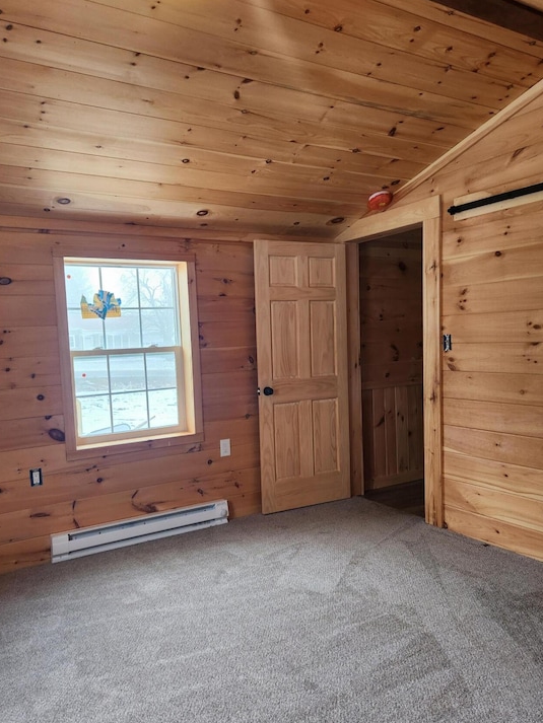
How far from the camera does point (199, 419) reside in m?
3.63

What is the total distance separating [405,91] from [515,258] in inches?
42.4

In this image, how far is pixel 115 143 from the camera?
8.52 feet

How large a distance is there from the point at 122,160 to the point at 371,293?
8.06ft

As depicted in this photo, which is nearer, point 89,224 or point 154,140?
point 154,140

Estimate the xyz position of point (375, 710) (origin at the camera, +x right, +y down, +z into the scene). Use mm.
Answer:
(354, 1199, 1736)

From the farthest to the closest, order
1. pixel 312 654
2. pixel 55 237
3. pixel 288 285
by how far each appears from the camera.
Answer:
pixel 288 285
pixel 55 237
pixel 312 654

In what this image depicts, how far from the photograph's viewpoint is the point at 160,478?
3.47 meters

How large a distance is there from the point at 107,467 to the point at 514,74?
322 centimetres

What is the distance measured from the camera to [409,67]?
8.35ft

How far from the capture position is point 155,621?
236cm

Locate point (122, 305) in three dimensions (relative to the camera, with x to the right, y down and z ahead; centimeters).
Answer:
(-102, -38, 345)

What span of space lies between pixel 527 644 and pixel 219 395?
2.35 meters

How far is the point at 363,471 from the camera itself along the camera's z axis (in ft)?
14.5

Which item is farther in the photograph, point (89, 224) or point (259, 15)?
point (89, 224)

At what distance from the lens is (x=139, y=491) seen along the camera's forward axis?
11.1 ft

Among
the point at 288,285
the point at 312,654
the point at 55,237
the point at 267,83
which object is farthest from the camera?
the point at 288,285

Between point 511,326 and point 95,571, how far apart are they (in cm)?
278

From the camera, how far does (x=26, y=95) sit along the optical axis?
2200 millimetres

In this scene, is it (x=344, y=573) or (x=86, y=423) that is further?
(x=86, y=423)

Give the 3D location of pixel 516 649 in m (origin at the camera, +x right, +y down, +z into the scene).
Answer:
(0.98, 1.16, 2.06)

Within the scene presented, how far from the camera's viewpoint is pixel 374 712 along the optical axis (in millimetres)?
1726

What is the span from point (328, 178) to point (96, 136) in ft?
4.88
